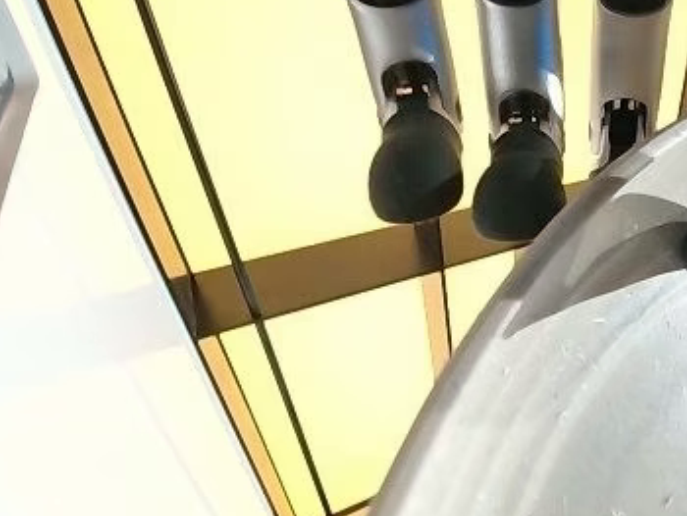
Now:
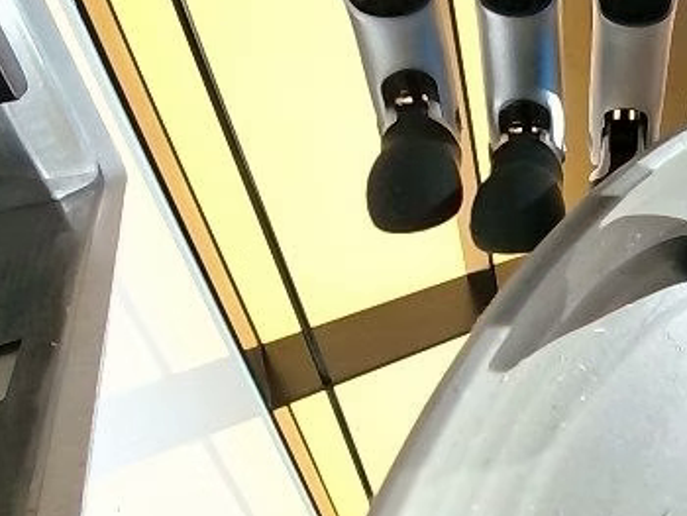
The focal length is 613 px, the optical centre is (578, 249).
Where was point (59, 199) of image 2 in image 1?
out of view
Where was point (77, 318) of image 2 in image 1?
out of view
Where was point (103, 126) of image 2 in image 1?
[14, 27]
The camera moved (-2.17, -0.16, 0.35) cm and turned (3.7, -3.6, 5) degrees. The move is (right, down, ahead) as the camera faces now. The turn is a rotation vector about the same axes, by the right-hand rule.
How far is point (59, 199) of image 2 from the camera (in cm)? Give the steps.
In image 1: out of view, so can't triangulate
Depth ≈ 38.3 cm
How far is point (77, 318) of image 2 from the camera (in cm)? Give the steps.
In image 1: out of view, so can't triangulate
Depth ≈ 27.0 cm
